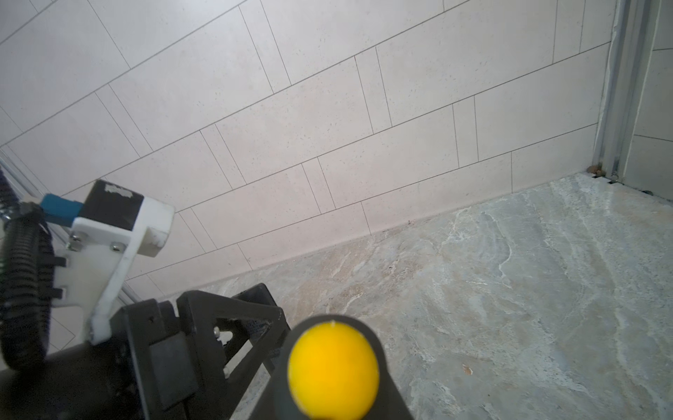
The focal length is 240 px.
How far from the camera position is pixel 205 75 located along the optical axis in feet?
1.467

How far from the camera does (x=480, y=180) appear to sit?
50.5 cm

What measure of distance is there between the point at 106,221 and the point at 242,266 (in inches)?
20.85

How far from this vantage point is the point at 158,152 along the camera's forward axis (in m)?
0.522

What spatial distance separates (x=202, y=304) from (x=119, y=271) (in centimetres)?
5.2

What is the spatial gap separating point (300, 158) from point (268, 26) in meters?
0.216

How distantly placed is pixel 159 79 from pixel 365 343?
0.591 meters

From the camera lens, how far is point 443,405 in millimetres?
245

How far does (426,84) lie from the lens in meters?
0.434

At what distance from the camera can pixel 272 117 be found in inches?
18.73

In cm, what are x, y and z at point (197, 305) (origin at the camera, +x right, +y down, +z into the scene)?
(-7.1, 4.1, 13.2)

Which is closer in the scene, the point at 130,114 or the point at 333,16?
the point at 333,16

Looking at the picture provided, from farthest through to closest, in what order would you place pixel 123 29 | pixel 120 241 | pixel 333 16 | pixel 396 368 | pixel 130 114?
pixel 130 114 > pixel 123 29 > pixel 333 16 > pixel 396 368 > pixel 120 241

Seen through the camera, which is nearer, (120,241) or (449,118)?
(120,241)

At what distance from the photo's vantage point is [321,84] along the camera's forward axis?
0.443m

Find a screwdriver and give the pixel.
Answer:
(333, 366)

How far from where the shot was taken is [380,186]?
0.526m

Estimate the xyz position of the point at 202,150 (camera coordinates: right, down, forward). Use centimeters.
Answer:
(-26.5, -15.5, 51.4)
